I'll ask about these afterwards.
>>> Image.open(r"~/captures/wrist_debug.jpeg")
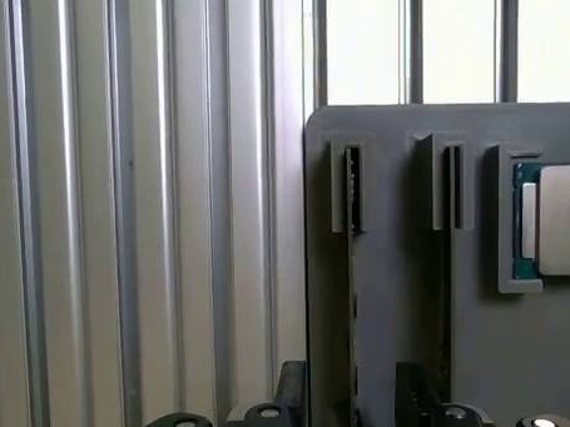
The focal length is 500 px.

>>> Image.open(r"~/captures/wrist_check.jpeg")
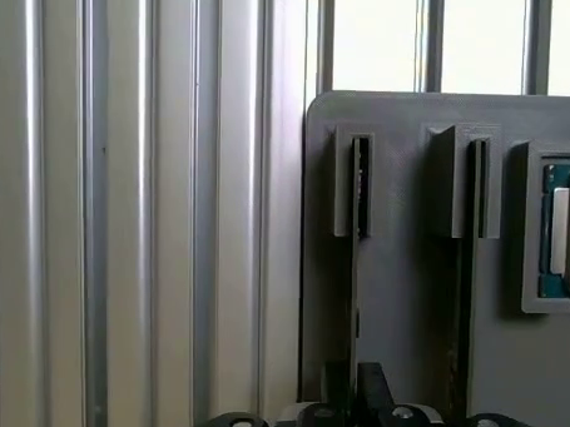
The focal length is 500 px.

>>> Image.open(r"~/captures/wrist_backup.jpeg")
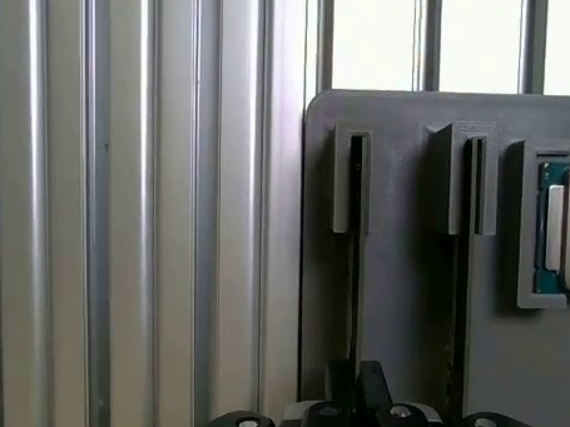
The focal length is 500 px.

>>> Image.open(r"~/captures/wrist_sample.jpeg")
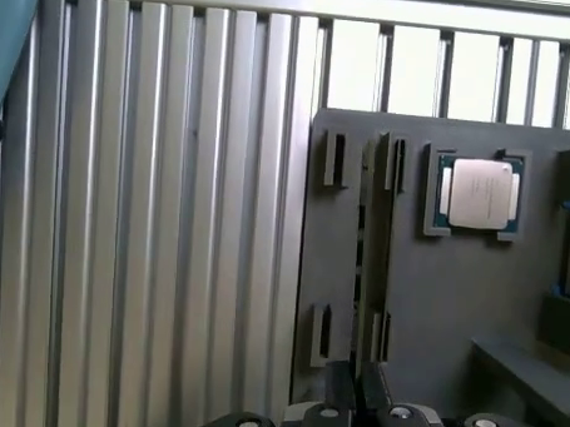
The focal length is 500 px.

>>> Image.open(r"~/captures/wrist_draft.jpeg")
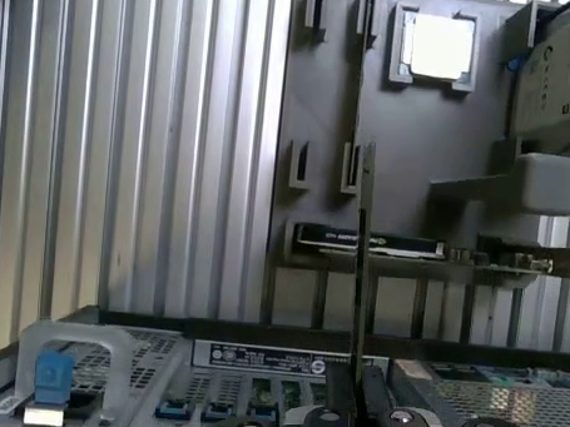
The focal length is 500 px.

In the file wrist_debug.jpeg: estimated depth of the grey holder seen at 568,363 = 0.194 meters.
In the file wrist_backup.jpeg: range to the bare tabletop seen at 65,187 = 0.187 meters.
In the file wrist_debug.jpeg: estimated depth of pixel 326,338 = 0.204 meters.
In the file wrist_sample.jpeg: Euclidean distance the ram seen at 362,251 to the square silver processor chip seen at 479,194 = 0.080 meters.
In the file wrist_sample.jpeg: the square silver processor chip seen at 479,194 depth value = 0.299 meters.
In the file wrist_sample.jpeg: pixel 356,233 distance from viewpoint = 0.315 meters.
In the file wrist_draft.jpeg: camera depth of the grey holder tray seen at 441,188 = 0.350 meters.
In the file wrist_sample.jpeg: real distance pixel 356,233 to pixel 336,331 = 0.065 meters.
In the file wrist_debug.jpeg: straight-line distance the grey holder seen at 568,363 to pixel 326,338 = 0.102 meters.
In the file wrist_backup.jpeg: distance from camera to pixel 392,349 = 0.176 meters.
